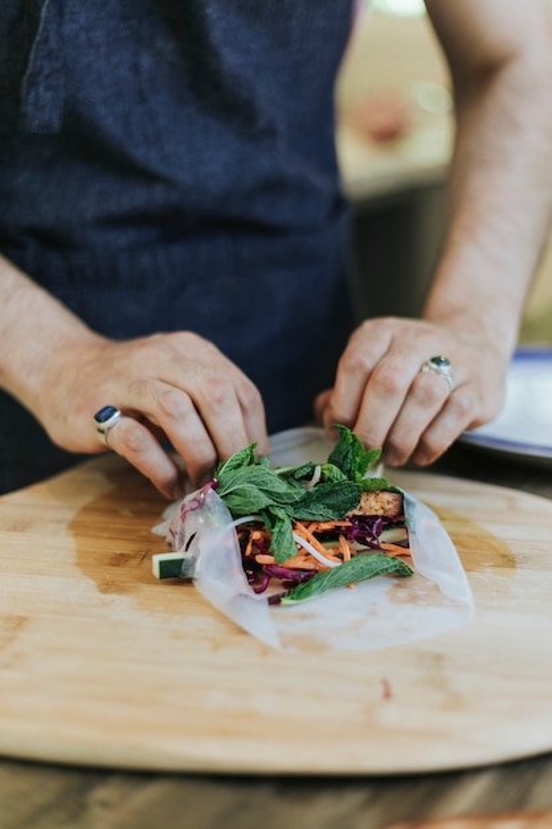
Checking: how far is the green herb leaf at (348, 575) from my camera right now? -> 0.810 meters.
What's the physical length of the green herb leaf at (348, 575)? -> 0.067 meters.
